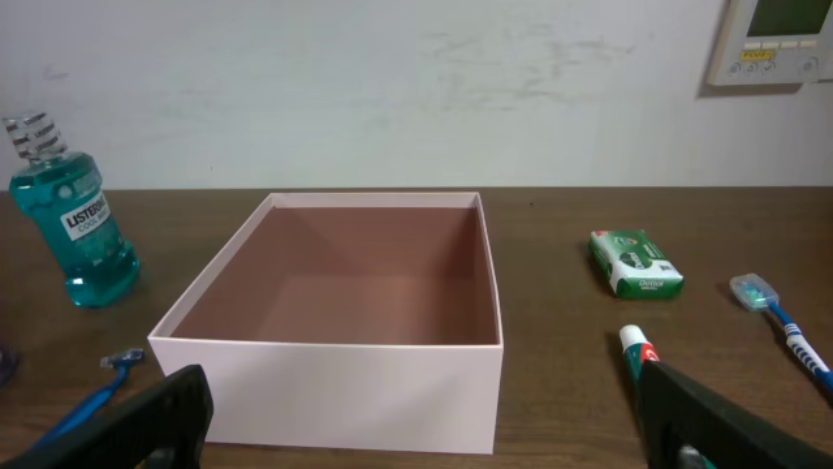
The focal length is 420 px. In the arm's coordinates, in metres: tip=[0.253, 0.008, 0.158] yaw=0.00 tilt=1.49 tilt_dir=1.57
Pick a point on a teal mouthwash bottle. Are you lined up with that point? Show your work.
Teal mouthwash bottle: at (56, 186)
Going straight down, the gripper lands: below the picture
Error right in the picture ≈ -0.305 m
Error up in the picture ≈ 0.263 m
Picture right, in the arm's axes = (cos(yaw), sin(yaw)) = (cos(0.00), sin(0.00)) = (1.000, 0.000)
Picture up, in the arm's axes = (-sin(yaw), cos(yaw)) = (0.000, 1.000)
Move = error right * picture right + error up * picture up = -0.305 * (1.000, 0.000) + 0.263 * (0.000, 1.000) = (-0.305, 0.263) m
Goal = tip + move = (0.253, 0.008) + (-0.305, 0.263) = (-0.052, 0.271) m
Length of the move = sqrt((-0.305)^2 + 0.263^2) = 0.403 m
Lined up (within 0.02 m)? 0.403 >= 0.02, so no
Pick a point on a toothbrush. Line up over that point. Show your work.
Toothbrush: at (752, 291)
Going straight down, the gripper lands: below the picture
Error right in the picture ≈ 0.296 m
Error up in the picture ≈ 0.235 m
Picture right, in the arm's axes = (cos(yaw), sin(yaw)) = (cos(0.00), sin(0.00)) = (1.000, 0.000)
Picture up, in the arm's axes = (-sin(yaw), cos(yaw)) = (0.000, 1.000)
Move = error right * picture right + error up * picture up = 0.296 * (1.000, 0.000) + 0.235 * (0.000, 1.000) = (0.296, 0.235) m
Goal = tip + move = (0.253, 0.008) + (0.296, 0.235) = (0.549, 0.243) m
Length of the move = sqrt(0.296^2 + 0.235^2) = 0.378 m
Lined up to begin with (within 0.02 m)? 0.378 >= 0.02, so no
